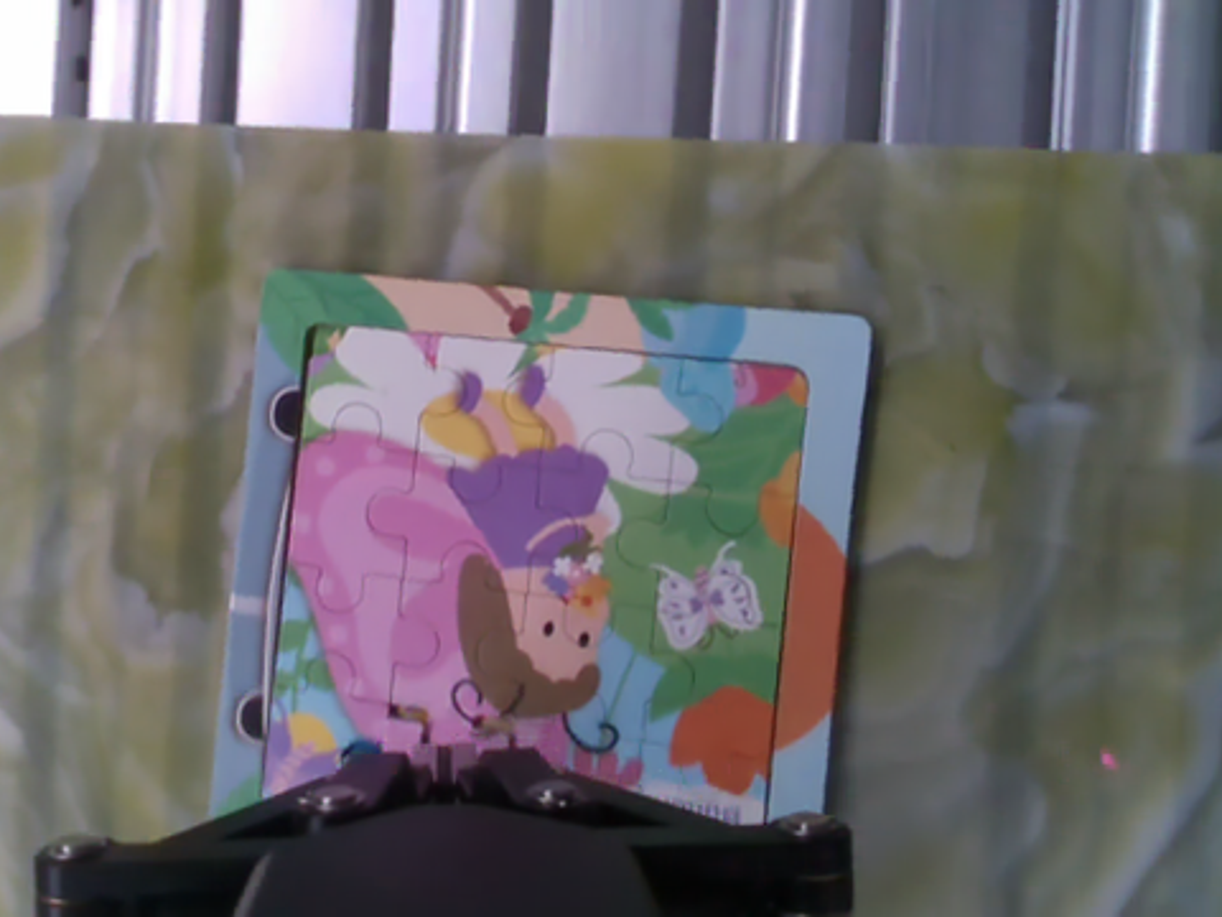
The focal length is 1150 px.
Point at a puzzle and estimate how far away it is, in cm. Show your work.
Location: (551, 574)
Edge pixels: (264, 531), (840, 578)
Size in pixels = √((840 − 264)² + (578 − 531)²) = 578 px
Physical size ≈ 14.1 cm
Depth = focal length × physical size ÷ size in pixels = 1150 × 14.1 ÷ 578 = 28.1 cm
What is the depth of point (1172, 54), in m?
0.269
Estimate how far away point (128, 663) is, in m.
0.300
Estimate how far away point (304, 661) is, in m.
0.289
